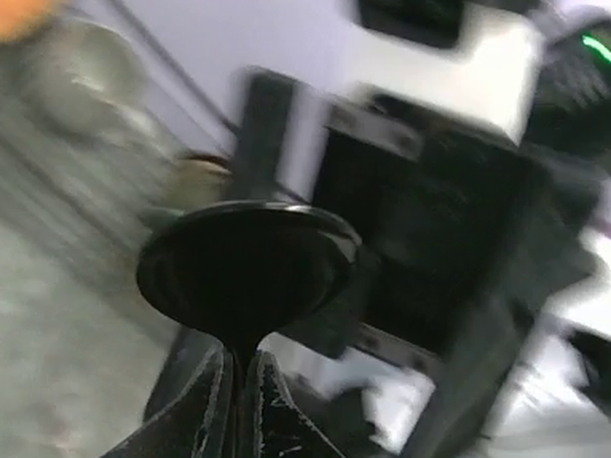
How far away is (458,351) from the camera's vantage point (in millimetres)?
179

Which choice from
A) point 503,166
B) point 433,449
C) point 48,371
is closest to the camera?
point 433,449

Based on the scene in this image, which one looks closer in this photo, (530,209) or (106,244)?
(530,209)

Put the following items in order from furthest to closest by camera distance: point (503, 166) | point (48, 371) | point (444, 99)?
point (48, 371), point (444, 99), point (503, 166)

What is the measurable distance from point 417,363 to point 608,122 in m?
0.119

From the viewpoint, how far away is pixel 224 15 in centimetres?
75.3

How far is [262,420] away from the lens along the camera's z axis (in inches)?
3.70

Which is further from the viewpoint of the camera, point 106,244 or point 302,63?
point 302,63

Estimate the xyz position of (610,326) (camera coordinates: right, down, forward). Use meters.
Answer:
(0.196, 0.063, 0.408)

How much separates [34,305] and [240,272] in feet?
1.577

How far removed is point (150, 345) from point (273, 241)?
54.2 cm

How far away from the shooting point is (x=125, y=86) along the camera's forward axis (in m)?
0.630

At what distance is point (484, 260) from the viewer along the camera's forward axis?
0.205 metres

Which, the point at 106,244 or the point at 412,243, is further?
the point at 106,244

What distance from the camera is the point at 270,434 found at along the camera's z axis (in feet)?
0.289

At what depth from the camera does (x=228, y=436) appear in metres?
0.089

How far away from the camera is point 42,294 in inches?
21.67

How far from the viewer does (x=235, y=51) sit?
2.541 feet

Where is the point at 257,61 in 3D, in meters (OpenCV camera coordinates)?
(-0.059, -0.201, 0.775)

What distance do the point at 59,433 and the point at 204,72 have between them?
0.476 metres

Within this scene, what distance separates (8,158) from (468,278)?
20.15 inches

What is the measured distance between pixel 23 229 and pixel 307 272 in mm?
515

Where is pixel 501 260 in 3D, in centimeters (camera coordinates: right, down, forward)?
(5.8, 1.0, 18.9)
